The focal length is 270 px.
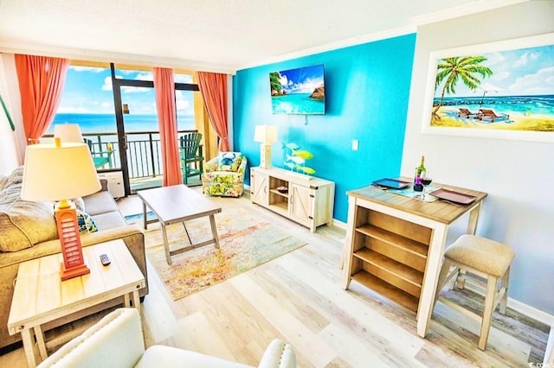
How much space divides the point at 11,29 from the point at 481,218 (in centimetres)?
503

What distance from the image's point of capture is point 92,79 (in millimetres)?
5102

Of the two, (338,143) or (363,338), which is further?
(338,143)

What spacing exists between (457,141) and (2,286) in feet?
11.1

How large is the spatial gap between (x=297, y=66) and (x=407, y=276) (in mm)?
3174

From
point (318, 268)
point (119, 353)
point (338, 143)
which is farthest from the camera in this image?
point (338, 143)

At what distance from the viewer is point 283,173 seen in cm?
404

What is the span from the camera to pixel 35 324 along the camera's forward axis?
1226 mm

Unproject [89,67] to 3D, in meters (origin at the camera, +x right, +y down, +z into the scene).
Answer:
(-3.20, -1.99, 4.56)

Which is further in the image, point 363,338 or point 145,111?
point 145,111

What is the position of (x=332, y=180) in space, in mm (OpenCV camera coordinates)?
(769, -54, 3680)

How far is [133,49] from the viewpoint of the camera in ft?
12.6

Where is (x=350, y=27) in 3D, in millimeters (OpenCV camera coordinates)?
(734, -1576, 2680)

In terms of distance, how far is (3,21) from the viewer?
2.58 metres

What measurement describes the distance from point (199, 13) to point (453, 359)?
3.25 m

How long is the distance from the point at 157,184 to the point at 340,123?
400 cm

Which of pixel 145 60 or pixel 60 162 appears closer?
pixel 60 162

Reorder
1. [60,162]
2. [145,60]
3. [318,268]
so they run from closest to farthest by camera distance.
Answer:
[60,162], [318,268], [145,60]

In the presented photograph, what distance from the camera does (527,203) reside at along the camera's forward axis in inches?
80.0

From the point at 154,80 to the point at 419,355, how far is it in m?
5.05

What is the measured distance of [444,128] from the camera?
7.87 feet

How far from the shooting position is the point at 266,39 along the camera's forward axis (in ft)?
10.4

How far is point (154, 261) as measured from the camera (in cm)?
277
